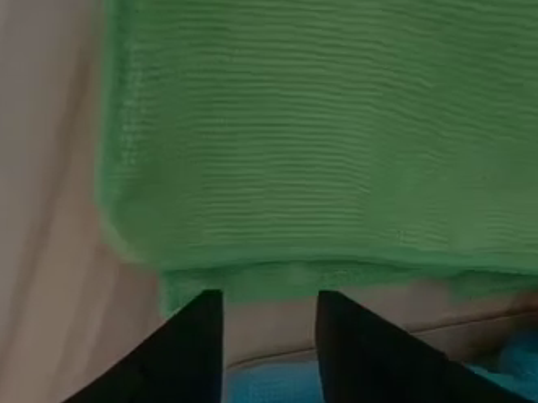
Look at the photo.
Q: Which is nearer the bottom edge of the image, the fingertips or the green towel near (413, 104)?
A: The fingertips.
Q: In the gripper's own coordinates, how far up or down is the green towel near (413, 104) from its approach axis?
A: Up by 3.9 centimetres.
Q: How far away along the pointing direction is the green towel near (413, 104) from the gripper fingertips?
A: 4.4 centimetres.
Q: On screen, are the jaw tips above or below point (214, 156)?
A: Below.
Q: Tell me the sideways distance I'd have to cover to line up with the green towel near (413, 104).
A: Right by 3.8 centimetres.
